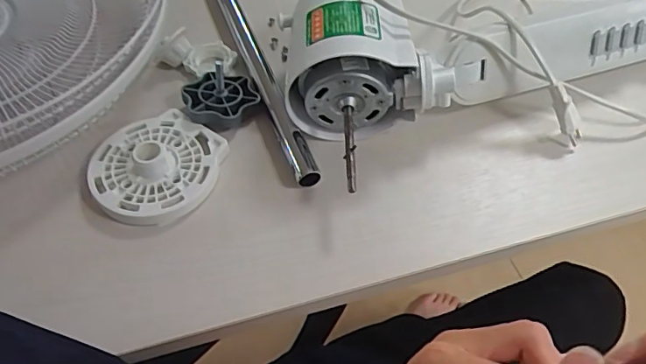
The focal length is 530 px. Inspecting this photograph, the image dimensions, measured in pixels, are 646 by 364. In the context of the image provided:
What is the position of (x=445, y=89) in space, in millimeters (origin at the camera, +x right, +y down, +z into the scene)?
(113, -85, 487)

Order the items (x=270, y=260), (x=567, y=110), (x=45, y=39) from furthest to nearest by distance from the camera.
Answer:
1. (x=45, y=39)
2. (x=567, y=110)
3. (x=270, y=260)

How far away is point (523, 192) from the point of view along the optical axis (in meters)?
0.493

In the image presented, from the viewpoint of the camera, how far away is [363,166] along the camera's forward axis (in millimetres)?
510

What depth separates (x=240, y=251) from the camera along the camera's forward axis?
456mm

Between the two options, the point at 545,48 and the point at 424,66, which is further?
the point at 545,48

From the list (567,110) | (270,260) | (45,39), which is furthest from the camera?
(45,39)

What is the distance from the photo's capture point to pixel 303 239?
1.519ft

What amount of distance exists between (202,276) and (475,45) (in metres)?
0.321

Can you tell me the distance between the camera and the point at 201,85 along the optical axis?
1.731ft

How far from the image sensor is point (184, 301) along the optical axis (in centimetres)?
42.3

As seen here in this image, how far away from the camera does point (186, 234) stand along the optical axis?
18.37 inches

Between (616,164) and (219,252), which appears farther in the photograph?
(616,164)

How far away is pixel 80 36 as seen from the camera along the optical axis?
57.2cm

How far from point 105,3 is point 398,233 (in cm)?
40.4

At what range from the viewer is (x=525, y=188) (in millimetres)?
495

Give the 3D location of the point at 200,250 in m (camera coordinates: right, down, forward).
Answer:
(-0.106, 0.059, 0.457)

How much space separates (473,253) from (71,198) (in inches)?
14.18

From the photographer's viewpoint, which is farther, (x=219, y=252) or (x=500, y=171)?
(x=500, y=171)

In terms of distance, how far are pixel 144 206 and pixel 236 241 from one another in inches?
3.35

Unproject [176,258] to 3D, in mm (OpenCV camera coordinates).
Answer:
(-125, 65, 451)

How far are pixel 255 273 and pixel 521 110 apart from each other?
1.054 feet

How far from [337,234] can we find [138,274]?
170mm
